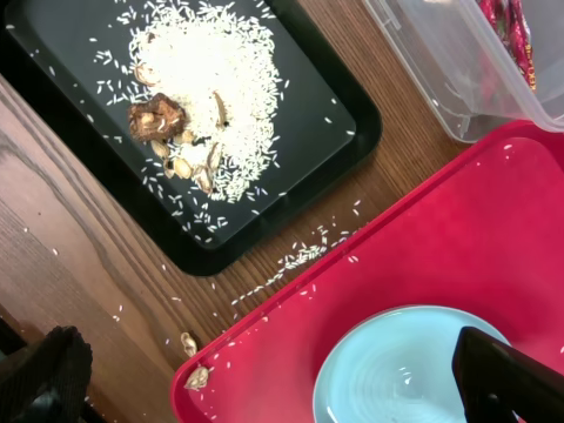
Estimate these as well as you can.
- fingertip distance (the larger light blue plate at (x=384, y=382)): 30.3 cm
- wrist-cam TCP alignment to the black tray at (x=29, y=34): Left: 18.8 cm, then up: 6.7 cm
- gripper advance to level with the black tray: 25.3 cm
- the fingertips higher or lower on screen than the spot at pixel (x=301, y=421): Higher
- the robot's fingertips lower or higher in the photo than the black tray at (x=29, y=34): Lower
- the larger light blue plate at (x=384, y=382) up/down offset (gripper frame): Down: 22.4 cm
